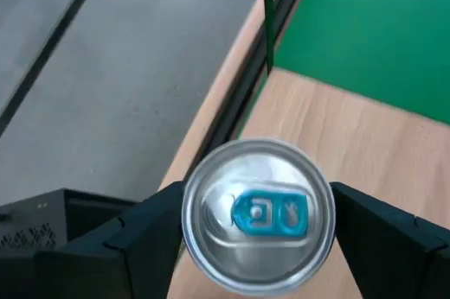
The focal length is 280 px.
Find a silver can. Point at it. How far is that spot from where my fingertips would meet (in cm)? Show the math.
Where the fingertips would meet: pixel (258, 195), depth ~ 11.0 cm
Silver can: pixel (259, 212), depth ~ 9.2 cm
Forward = object depth - fingertip depth = 9.2 - 11.0 = -1.8 cm
Right of the fingertips ~ -0.1 cm
Down from the fingertips ~ 0.3 cm
Total distance = sqrt(forward**2 + right**2 + down**2) = sqrt((-1.8)**2 + (-0.1)**2 + 0.3**2) = 1.8 cm
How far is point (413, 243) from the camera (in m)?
0.06
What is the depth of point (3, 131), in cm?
138.1
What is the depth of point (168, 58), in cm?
132.4
